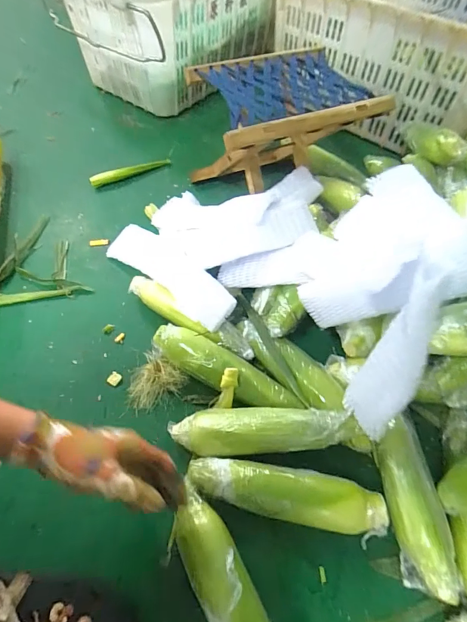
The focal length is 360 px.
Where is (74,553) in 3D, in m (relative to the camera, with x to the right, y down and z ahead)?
(-0.190, 0.286, 0.450)

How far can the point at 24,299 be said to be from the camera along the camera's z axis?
61.2 cm

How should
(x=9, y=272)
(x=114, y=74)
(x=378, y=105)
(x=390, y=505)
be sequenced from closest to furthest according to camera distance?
(x=390, y=505), (x=378, y=105), (x=9, y=272), (x=114, y=74)

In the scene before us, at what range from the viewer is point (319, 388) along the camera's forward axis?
52.6 cm

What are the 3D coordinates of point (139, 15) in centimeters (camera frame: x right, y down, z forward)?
(-18.4, -57.8, 65.6)

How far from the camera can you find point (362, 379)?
18.25 inches

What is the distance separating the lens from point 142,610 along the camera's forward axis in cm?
41.0

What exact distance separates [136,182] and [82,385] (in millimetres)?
492

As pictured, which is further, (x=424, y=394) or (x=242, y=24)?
(x=242, y=24)

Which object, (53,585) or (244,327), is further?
(244,327)

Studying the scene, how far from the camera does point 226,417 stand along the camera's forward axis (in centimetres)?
48.9

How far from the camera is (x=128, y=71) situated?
0.81 metres

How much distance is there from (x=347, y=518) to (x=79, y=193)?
93.2 centimetres

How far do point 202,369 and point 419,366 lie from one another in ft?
0.90

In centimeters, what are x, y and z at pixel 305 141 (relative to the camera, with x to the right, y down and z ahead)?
(13.7, -32.8, 68.4)

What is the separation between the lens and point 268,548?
477 mm

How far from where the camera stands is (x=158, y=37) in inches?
26.78

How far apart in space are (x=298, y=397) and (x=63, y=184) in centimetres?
84.7

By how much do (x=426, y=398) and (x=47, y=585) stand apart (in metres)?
0.49

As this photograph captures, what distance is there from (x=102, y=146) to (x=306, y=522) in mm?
949

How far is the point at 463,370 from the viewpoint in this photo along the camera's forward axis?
42.5 cm

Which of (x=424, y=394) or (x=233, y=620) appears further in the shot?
(x=424, y=394)

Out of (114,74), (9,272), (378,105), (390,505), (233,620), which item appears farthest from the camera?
(114,74)
